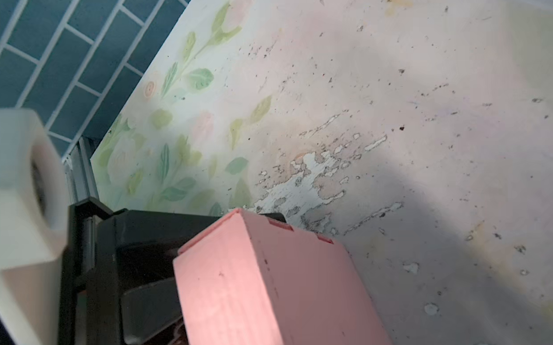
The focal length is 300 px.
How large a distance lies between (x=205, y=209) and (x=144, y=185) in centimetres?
12.3

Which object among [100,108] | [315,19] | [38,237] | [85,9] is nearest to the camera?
[38,237]

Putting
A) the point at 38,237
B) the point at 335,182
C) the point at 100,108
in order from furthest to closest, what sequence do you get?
the point at 100,108 → the point at 335,182 → the point at 38,237

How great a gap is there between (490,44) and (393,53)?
0.196 ft

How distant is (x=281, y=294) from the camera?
0.365 ft

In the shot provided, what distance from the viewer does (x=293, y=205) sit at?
0.770 ft

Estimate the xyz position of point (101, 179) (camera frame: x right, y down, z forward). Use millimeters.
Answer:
(-251, 13, 451)

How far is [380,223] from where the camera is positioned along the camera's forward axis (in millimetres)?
190

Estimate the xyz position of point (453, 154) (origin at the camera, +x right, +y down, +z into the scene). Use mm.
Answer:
(107, -9, 178)

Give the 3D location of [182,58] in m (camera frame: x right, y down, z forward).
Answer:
(-0.119, -0.133, 0.413)

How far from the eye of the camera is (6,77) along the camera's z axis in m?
0.45

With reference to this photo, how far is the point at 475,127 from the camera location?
176 mm

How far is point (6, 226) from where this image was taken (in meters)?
0.07

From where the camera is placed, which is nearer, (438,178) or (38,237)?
(38,237)

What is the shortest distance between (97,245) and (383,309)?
157 mm

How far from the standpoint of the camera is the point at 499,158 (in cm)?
16.3

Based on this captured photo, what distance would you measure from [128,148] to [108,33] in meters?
0.17

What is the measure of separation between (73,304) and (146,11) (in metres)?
0.46

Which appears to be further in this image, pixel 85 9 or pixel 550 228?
pixel 85 9

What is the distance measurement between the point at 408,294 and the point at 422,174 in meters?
0.07

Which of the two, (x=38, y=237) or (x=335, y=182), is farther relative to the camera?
(x=335, y=182)

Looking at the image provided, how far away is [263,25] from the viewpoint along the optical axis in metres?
0.33

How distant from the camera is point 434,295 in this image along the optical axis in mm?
158
